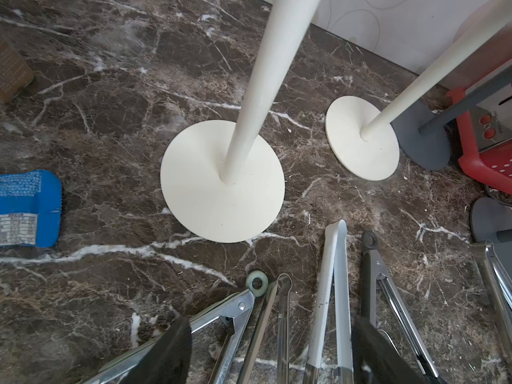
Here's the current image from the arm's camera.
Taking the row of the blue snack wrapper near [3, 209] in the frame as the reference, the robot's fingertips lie below it.
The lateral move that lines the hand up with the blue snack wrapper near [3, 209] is 20.8 centimeters left.
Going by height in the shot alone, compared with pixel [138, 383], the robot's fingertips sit higher.
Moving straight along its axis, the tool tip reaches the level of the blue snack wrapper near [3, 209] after 9.3 centimeters.
